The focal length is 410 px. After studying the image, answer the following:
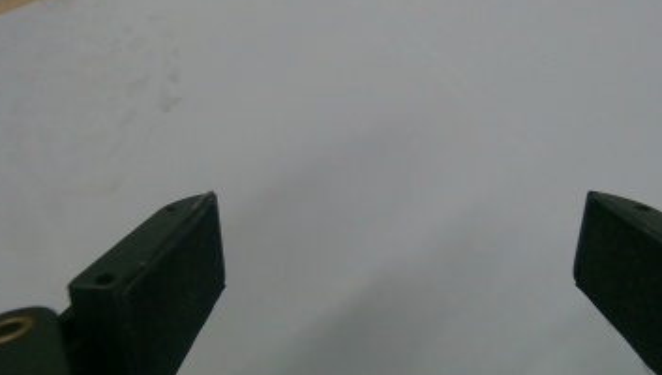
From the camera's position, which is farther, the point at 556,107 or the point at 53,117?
the point at 53,117

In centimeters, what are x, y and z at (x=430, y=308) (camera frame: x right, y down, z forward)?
(3.5, 4.2, 14.0)

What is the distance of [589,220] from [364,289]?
0.266 ft

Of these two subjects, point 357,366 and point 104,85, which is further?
point 104,85

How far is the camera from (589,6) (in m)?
0.217

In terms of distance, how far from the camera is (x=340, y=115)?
0.656 ft

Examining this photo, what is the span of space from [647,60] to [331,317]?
0.192m

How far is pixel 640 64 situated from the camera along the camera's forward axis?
187 millimetres

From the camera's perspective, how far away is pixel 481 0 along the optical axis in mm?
235

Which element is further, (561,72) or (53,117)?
(53,117)

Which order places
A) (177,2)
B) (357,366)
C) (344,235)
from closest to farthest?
(357,366), (344,235), (177,2)

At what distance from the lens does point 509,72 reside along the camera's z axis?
0.198m

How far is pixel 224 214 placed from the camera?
17.8 centimetres

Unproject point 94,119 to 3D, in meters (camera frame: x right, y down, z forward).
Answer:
(-0.129, -0.037, 0.229)

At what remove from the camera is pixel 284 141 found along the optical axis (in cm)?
19.6

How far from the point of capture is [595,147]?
16.5 cm

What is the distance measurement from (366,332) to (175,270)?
0.269 ft

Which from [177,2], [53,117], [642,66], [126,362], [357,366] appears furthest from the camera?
[177,2]

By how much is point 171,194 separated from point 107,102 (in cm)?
8.7

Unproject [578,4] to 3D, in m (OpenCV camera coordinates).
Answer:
(0.139, -0.103, 0.219)

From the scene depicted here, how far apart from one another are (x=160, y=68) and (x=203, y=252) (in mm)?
194

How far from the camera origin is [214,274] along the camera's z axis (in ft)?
0.307

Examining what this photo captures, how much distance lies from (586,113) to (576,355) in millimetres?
108
